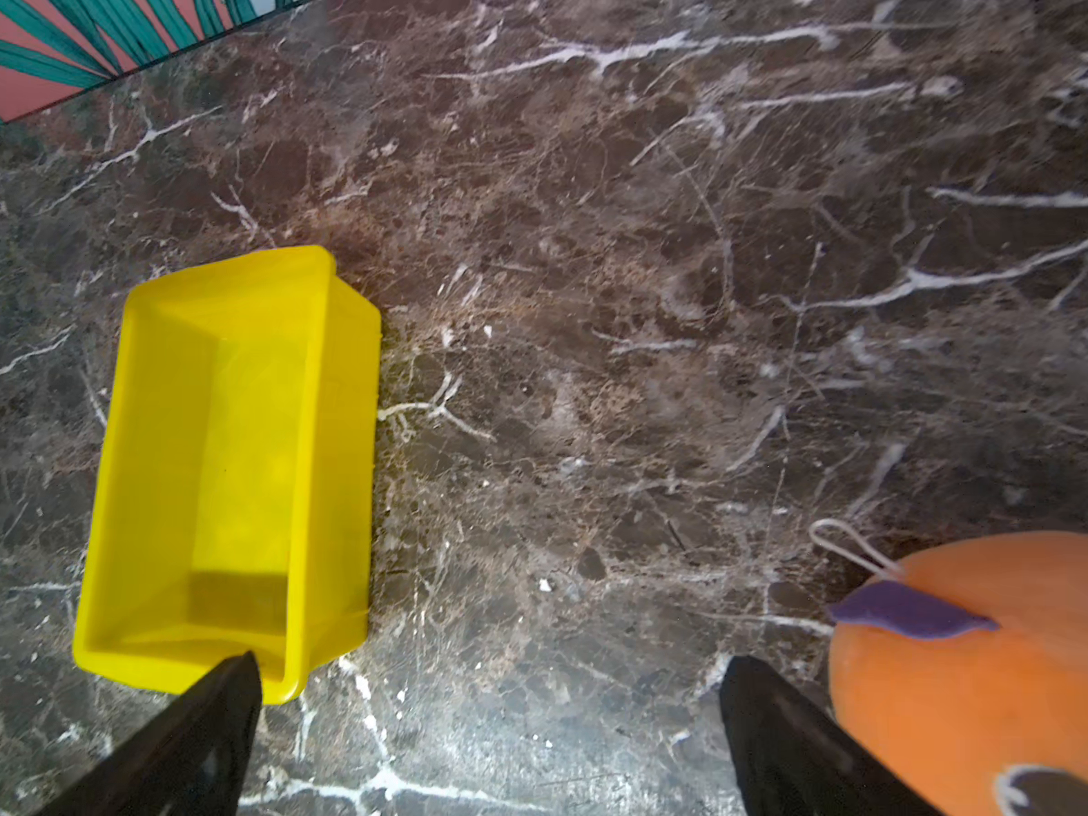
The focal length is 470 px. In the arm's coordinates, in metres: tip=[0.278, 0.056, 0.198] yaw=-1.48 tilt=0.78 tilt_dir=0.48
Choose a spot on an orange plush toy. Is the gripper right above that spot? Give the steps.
Orange plush toy: pixel (991, 658)
Spot straight below the gripper: (595, 590)
Gap right in the picture ≈ 0.125 m
Gap up in the picture ≈ -0.006 m
Picture right, in the arm's axes = (cos(yaw), sin(yaw)) = (cos(-1.48), sin(-1.48)) = (0.091, -0.996)
Picture up, in the arm's axes = (-sin(yaw), cos(yaw)) = (0.996, 0.091)
Move = gap right × picture right + gap up × picture up = 0.125 × (0.091, -0.996) + (-0.006) × (0.996, 0.091) = (0.005, -0.125) m
Goal = tip + move = (0.278, 0.056) + (0.005, -0.125) = (0.283, -0.069) m
Distance to move = √(0.005² + (-0.125)²) = 0.125 m
Lined up (within 0.02 m)? 0.125 ≥ 0.02, so no
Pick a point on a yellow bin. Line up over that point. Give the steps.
Yellow bin: pixel (232, 515)
Spot straight below the gripper: (595, 590)
Gap right in the picture ≈ -0.265 m
Gap up in the picture ≈ 0.044 m
Picture right, in the arm's axes = (cos(yaw), sin(yaw)) = (cos(-1.48), sin(-1.48)) = (0.091, -0.996)
Picture up, in the arm's axes = (-sin(yaw), cos(yaw)) = (0.996, 0.091)
Move = gap right × picture right + gap up × picture up = -0.265 × (0.091, -0.996) + 0.044 × (0.996, 0.091) = (0.020, 0.268) m
Goal = tip + move = (0.278, 0.056) + (0.020, 0.268) = (0.298, 0.324) m
Distance to move = √(0.020² + 0.268²) = 0.269 m
Lined up before the move (within 0.02 m)? 0.269 ≥ 0.02, so no
